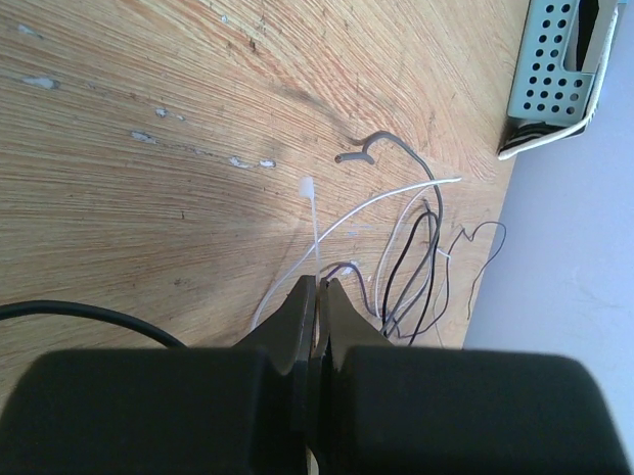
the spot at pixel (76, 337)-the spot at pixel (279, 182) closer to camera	the spot at pixel (76, 337)
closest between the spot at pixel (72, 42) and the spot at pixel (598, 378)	the spot at pixel (72, 42)
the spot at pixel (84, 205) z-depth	10.0 centimetres
